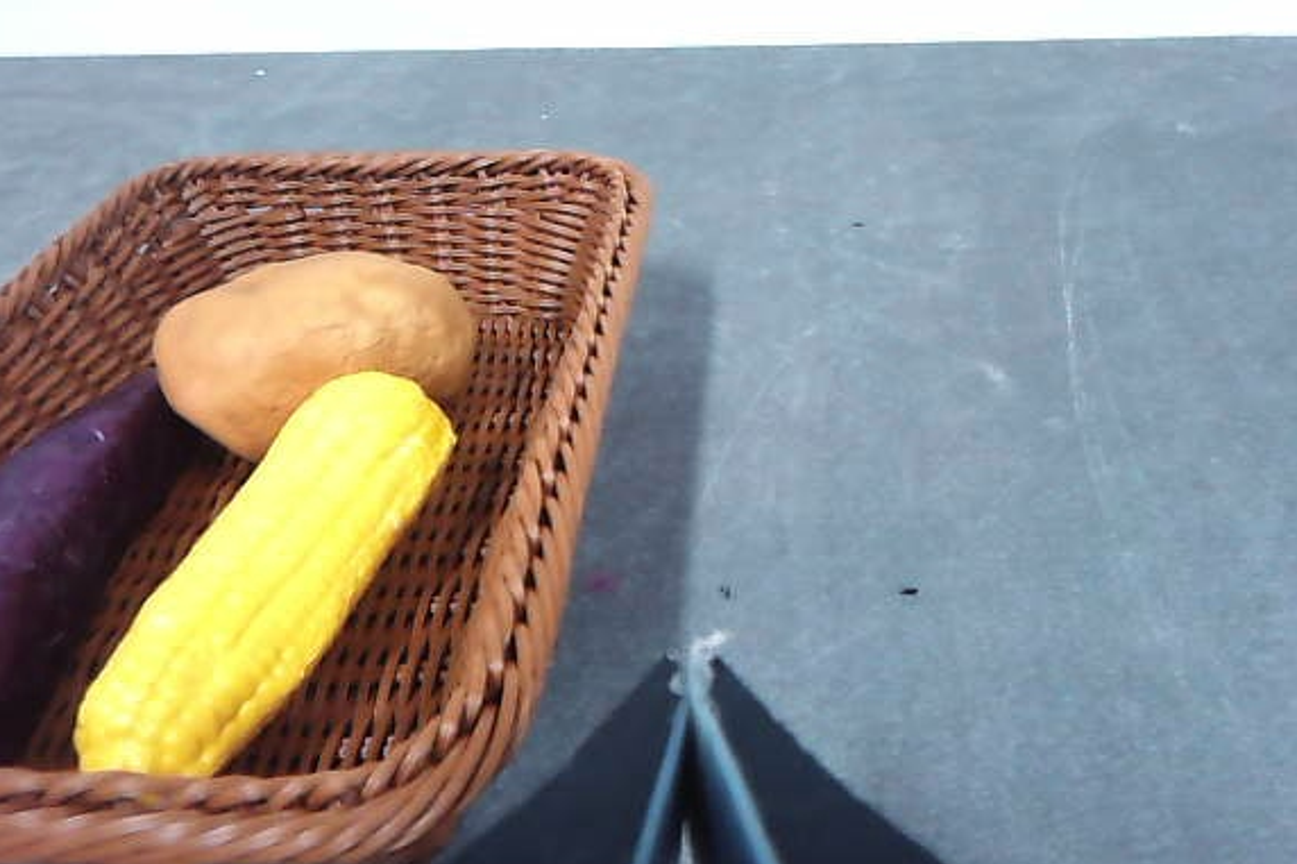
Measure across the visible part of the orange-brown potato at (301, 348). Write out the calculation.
True span ~ 8.9 cm
Edge pixels: (163, 390), (465, 300)
Span in pixels = sqrt((465 - 163)**2 + (390 - 300)**2) = 315 px
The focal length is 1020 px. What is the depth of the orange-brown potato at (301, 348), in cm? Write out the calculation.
Distance = focal length * true span / span in pixels = 1020 * 8.9 / 315 = 28.8 cm
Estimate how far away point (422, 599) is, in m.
0.281
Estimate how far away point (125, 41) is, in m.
0.703
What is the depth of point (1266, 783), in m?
0.242
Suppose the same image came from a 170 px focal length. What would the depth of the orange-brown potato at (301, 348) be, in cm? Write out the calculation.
Distance = focal length * true span / span in pixels = 170 * 8.9 / 315 = 4.8 cm
